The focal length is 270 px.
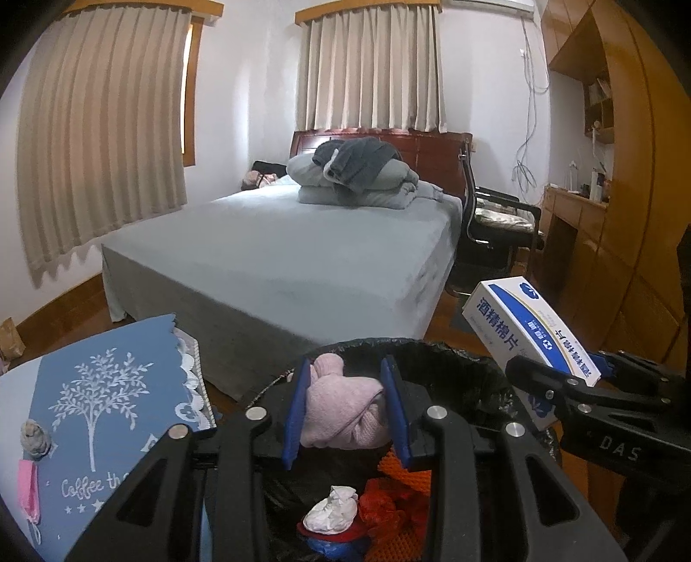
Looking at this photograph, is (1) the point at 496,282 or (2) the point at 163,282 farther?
(2) the point at 163,282

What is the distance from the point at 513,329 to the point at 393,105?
2416mm

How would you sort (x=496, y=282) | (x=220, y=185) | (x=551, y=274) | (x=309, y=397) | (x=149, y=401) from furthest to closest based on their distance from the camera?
(x=220, y=185)
(x=551, y=274)
(x=149, y=401)
(x=496, y=282)
(x=309, y=397)

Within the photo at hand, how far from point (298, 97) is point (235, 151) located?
887 mm

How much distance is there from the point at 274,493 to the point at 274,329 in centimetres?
33.4

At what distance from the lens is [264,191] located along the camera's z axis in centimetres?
197.6

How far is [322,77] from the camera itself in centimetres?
195.0

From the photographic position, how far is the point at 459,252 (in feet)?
5.970

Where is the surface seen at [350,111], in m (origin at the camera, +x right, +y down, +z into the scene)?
(0.044, -1.714, 2.050)

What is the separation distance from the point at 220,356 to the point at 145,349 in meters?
0.386

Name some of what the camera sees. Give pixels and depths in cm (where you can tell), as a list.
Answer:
- white crumpled wad (331,515): 23.7 cm
- blue tree-print mat (108,389)

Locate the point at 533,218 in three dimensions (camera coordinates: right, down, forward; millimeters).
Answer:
(1168, -479, 1293)

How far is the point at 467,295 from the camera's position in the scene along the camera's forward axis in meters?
1.452

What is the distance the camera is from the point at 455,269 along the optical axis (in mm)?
1766

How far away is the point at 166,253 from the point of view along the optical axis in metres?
0.798

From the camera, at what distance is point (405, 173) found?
1326mm

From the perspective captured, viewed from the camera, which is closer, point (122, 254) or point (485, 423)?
point (485, 423)

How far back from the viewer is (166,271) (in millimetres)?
716
